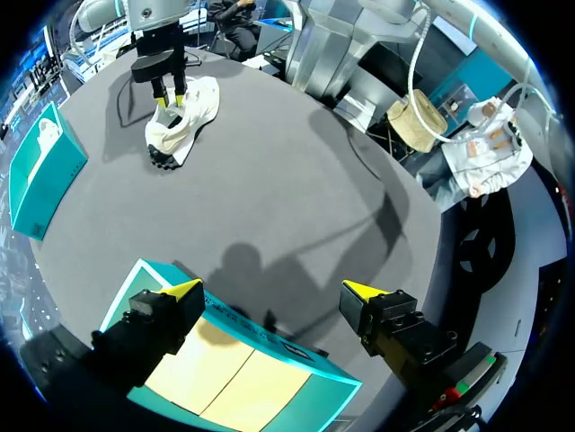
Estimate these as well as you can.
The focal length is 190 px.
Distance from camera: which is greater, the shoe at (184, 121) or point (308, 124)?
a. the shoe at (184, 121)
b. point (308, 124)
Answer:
b
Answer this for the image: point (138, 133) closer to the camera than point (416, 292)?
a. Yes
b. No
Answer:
a
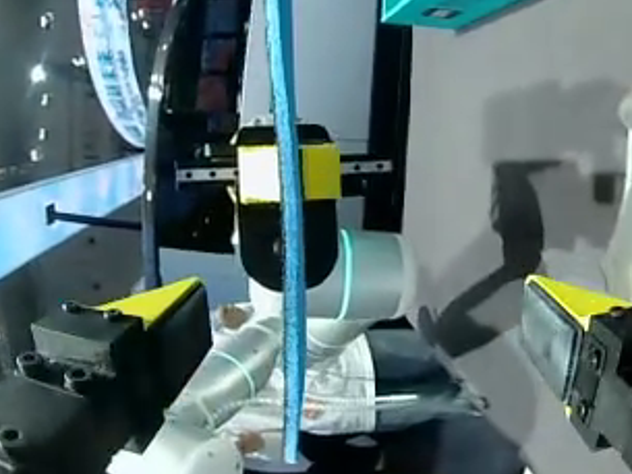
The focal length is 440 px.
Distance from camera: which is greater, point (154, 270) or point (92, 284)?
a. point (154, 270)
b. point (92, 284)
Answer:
b
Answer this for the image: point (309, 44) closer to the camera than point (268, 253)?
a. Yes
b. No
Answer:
b
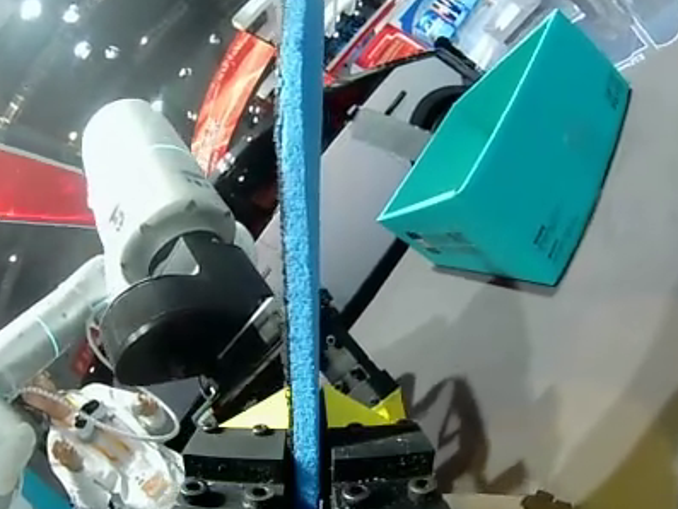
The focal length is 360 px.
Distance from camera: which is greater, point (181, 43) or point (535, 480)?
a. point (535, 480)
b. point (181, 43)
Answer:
b
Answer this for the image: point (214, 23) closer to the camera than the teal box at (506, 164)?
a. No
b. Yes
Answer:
a
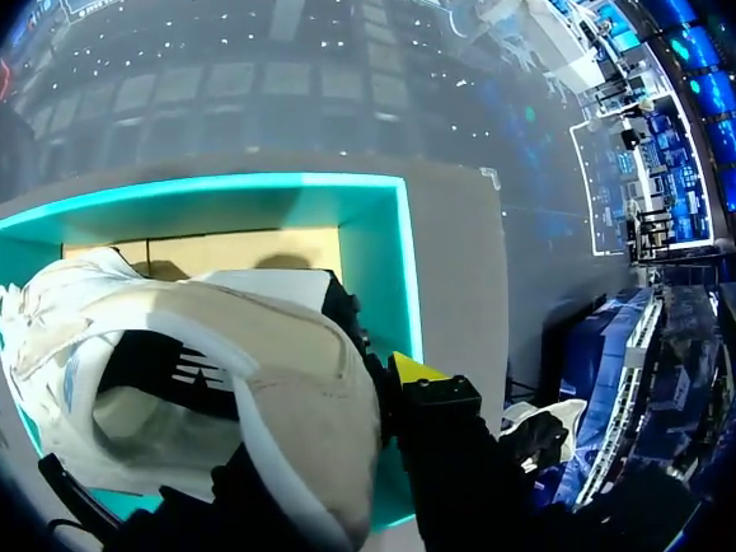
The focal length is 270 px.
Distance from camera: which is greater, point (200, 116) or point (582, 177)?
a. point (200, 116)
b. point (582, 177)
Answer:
b
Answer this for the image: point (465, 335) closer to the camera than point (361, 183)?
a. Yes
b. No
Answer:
b
